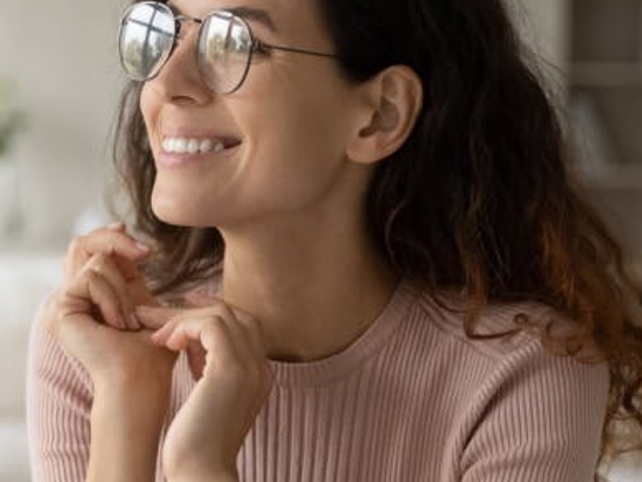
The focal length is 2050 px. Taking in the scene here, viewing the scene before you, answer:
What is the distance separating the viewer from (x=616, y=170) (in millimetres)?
7344

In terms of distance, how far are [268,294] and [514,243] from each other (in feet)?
0.62

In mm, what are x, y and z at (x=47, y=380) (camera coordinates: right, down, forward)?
(-198, 101, 1472)

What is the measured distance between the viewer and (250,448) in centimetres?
147

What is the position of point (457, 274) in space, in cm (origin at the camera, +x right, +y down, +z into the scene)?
(10, 3, 152)

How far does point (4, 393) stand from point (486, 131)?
12.1 ft

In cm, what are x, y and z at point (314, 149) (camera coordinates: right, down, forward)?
(0, -6, 140)

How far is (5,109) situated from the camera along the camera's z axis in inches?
268

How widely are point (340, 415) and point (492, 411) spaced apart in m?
0.12

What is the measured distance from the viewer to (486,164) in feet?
4.91

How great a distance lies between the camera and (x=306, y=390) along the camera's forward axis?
1.46m

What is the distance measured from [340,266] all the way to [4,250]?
421 cm

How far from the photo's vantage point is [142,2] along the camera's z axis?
142 cm

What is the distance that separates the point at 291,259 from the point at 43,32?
5.56 m

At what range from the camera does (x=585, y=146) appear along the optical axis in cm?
731

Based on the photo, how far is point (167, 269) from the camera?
160 centimetres

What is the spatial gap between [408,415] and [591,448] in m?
0.13

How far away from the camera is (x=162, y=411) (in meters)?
1.35
